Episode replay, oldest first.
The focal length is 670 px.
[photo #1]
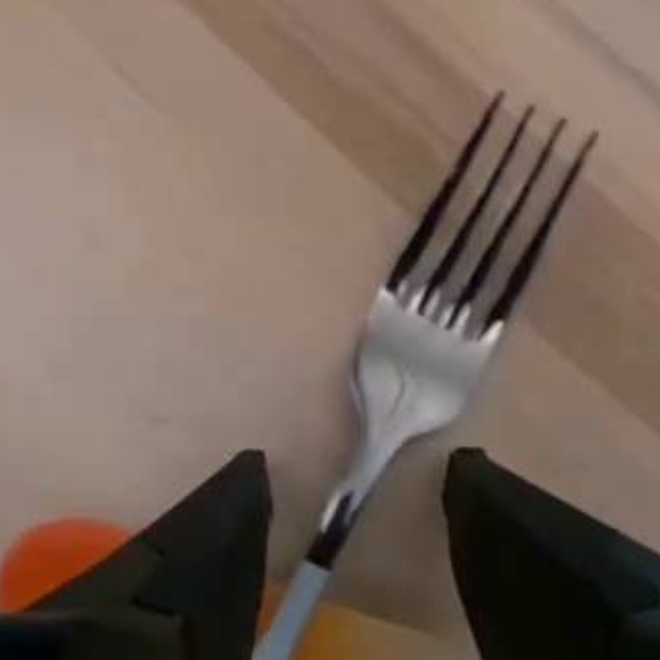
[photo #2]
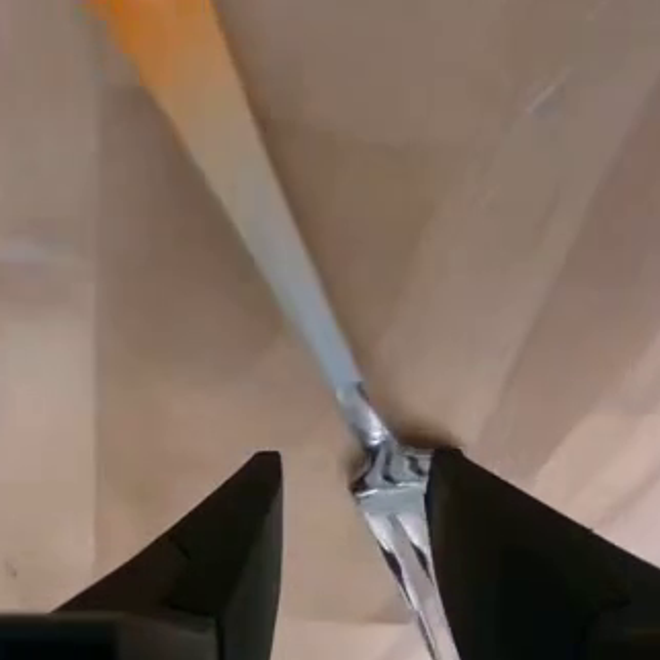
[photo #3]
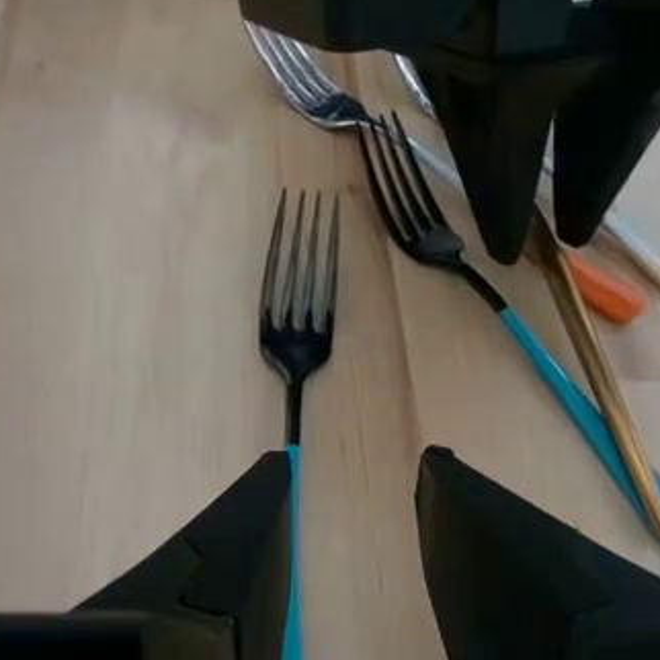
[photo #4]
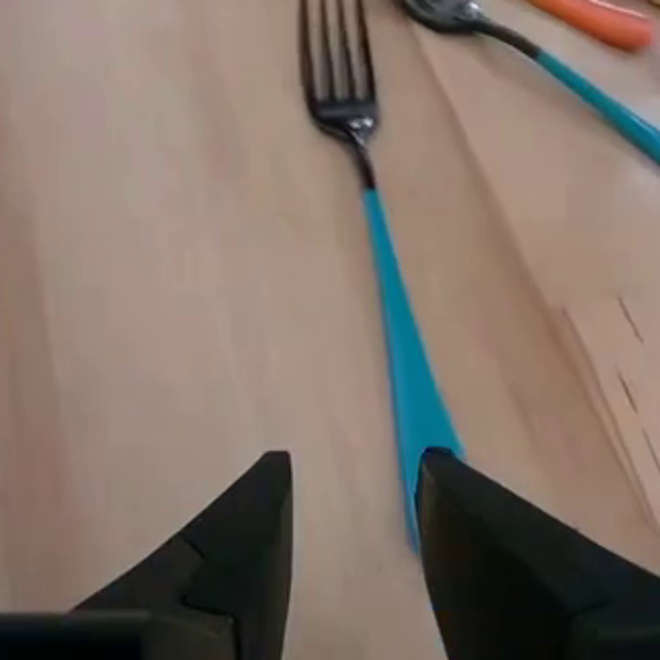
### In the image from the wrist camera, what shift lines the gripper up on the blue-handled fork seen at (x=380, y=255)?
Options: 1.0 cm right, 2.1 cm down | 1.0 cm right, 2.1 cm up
1.0 cm right, 2.1 cm up

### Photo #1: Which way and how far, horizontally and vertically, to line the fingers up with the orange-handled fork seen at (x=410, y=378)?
0.8 cm right, 1.3 cm up

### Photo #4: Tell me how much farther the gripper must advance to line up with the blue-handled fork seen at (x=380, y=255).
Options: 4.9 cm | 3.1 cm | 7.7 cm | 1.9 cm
7.7 cm

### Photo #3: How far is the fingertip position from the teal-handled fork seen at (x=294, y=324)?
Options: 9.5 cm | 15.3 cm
9.5 cm

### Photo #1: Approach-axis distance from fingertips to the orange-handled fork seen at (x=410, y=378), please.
0.9 cm

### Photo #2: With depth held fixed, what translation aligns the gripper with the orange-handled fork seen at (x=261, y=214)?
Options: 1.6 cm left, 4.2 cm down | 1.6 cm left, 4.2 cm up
1.6 cm left, 4.2 cm up

